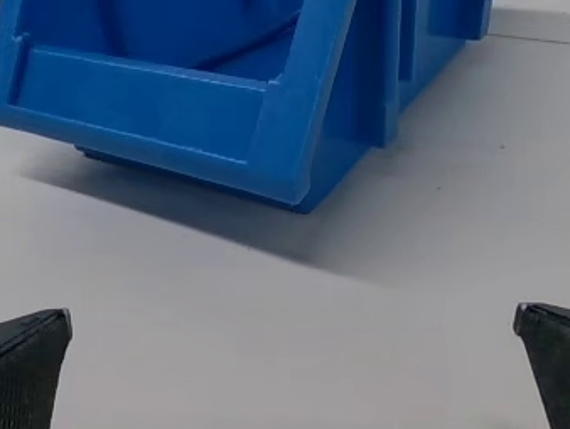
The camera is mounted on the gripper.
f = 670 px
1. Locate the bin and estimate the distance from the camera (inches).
<253, 22>, 12.1 inches
